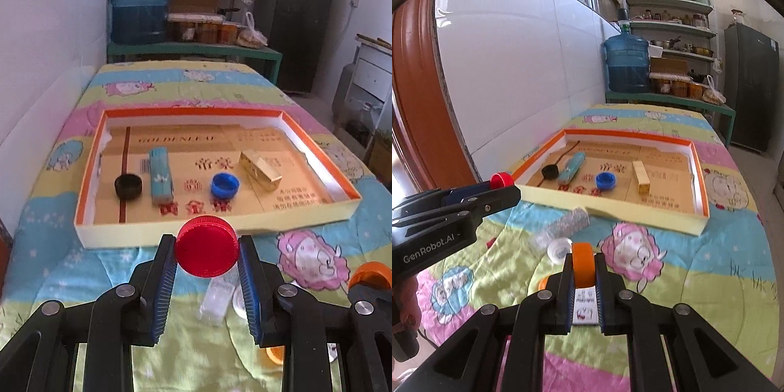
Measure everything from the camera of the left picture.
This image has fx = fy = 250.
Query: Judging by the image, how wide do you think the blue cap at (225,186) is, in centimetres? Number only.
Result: 3.1
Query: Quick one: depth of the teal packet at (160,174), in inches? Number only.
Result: 10.8
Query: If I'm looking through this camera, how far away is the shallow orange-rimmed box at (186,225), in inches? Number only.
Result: 4.5
